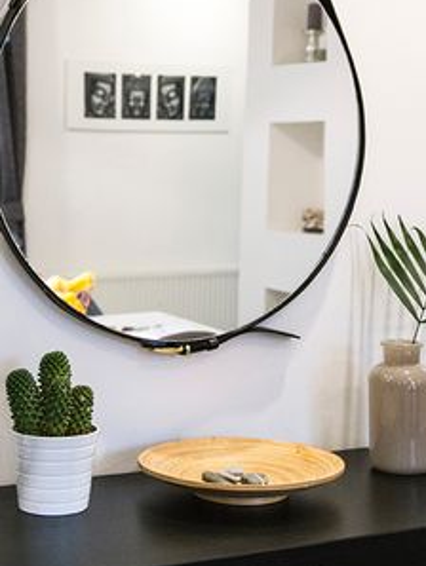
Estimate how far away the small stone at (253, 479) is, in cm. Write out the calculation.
Endpoints: (241, 477), (268, 481)
Actual size ≈ 3.8 cm
Size in the image = √((268 − 241)² + (481 − 477)²) = 27 px
Focal length ≈ 1210 px
Depth = focal length × actual size / size in the image = 1210 × 3.8 / 27 = 170.3 cm
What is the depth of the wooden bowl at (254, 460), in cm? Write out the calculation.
Endpoints: (137, 460), (341, 477)
Actual size ≈ 30.9 cm
Size in the image = √((341 − 137)² + (477 − 460)²) = 205 px
Depth = focal length × actual size / size in the image = 1210 × 30.9 / 205 = 182.4 cm
